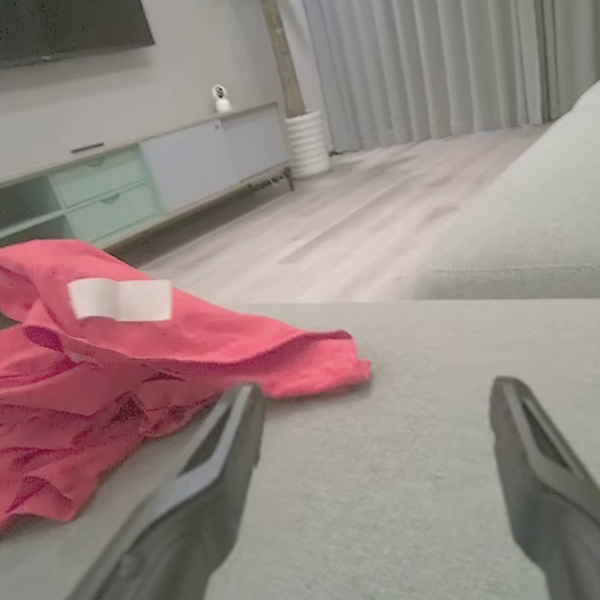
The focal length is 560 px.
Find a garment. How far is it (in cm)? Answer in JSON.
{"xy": [120, 378], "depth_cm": 33.3}
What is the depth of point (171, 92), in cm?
301.4
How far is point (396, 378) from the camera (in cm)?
35.7
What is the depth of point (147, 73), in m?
2.878
